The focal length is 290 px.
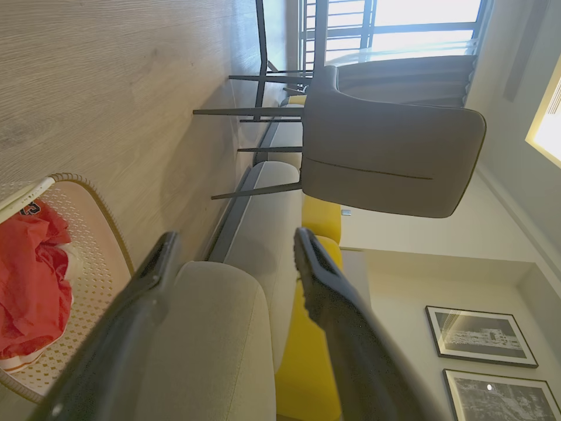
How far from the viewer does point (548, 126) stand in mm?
2513

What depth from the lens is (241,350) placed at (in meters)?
0.626

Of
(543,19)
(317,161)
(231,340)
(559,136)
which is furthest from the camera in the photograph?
(543,19)

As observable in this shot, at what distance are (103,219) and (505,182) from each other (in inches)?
152.66

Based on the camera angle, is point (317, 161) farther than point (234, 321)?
Yes

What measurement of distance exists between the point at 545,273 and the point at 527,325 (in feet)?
1.400

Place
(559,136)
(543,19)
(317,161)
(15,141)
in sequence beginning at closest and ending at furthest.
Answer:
(15,141)
(317,161)
(559,136)
(543,19)

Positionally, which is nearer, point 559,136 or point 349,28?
point 559,136

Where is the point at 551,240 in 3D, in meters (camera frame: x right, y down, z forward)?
(2.330, 0.258, 2.663)

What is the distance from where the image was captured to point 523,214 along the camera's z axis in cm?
291.5

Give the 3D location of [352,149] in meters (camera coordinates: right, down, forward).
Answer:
(0.242, -0.209, 1.008)

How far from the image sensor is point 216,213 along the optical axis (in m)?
1.327

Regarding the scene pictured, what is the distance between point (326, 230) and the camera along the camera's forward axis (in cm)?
233.4

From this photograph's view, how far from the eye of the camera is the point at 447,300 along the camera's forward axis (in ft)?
8.393

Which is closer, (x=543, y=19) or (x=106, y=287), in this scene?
(x=106, y=287)

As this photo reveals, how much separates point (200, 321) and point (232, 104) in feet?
3.770

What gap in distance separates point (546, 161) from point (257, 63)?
268.7 cm

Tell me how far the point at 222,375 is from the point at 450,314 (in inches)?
96.23

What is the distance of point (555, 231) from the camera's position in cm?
262.3

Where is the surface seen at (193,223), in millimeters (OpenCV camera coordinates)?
(-341, 50, 1083)

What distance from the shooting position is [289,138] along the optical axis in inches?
82.86

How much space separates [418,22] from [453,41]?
0.467m

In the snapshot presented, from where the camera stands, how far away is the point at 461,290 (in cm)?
263.6
